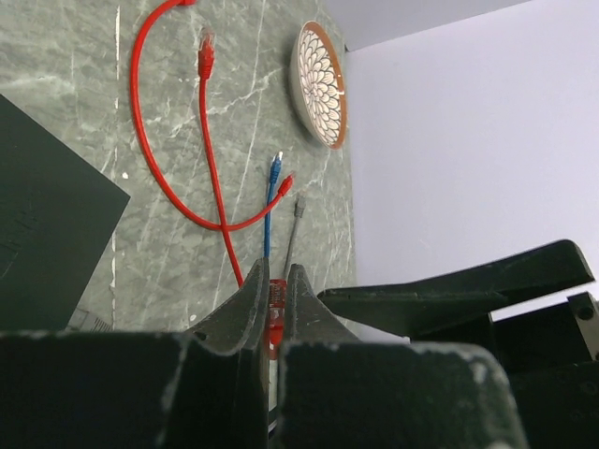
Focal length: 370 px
Which of pixel (387, 192) and pixel (173, 222) is at the greater distance from the camera? -> Pixel (387, 192) is farther.
How far is pixel (583, 322) from me, looking through this camera? Roughly is fine. -> That's 16 centimetres.
how about pixel (437, 253), is it farther than 33 centimetres from the camera
Return a boolean. -> True
